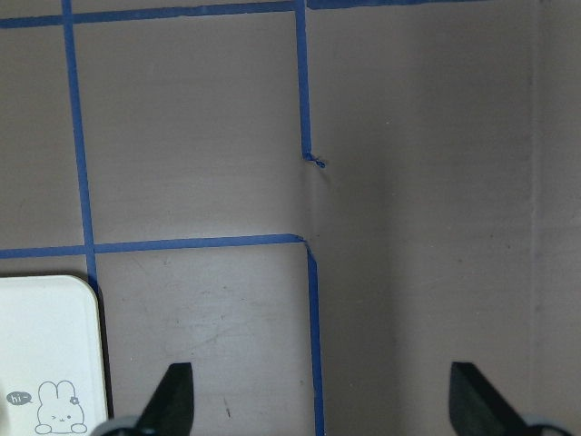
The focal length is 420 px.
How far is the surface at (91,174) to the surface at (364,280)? The distance is about 0.314 m.
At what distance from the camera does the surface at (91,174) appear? 0.448 m.
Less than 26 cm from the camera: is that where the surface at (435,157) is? no
